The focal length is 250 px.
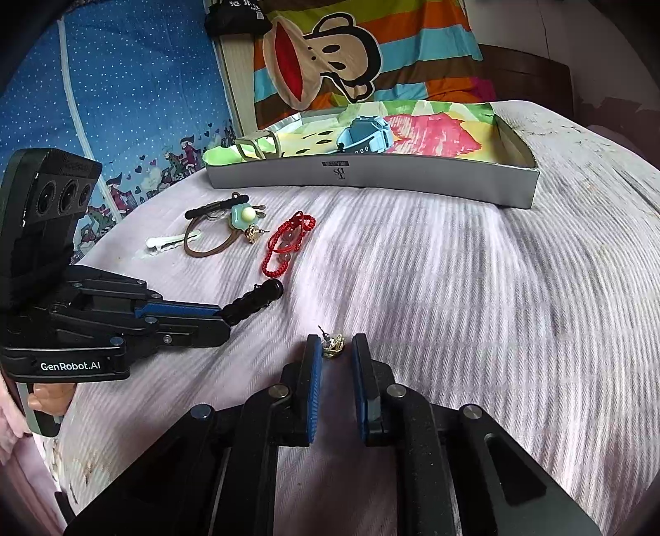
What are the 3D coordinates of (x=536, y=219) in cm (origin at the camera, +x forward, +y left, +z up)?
(12.4, -13.6, 3.4)

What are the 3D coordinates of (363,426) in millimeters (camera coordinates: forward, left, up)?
(65, -10, -47)

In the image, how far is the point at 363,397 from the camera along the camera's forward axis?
0.073 metres

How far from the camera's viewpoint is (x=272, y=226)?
18.2 cm

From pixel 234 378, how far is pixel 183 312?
0.047 metres

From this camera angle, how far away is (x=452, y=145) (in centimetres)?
25.5

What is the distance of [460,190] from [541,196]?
76mm

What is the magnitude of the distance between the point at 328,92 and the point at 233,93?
1.679ft

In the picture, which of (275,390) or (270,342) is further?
(270,342)

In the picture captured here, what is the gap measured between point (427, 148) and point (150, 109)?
3.283 ft

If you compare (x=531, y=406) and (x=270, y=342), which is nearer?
(x=531, y=406)

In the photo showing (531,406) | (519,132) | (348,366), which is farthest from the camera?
(519,132)

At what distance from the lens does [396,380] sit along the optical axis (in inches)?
3.55

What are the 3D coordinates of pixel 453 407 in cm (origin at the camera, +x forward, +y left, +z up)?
(7.4, -4.5, -5.0)

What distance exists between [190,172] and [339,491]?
1.108m

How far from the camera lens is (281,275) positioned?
148mm

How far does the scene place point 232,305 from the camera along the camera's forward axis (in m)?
0.129

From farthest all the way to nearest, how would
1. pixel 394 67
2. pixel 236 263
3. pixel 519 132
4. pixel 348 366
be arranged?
1. pixel 394 67
2. pixel 519 132
3. pixel 236 263
4. pixel 348 366

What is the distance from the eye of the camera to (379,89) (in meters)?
1.066

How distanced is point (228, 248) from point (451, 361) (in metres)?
0.163

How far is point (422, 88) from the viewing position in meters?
0.970

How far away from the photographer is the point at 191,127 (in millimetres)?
826
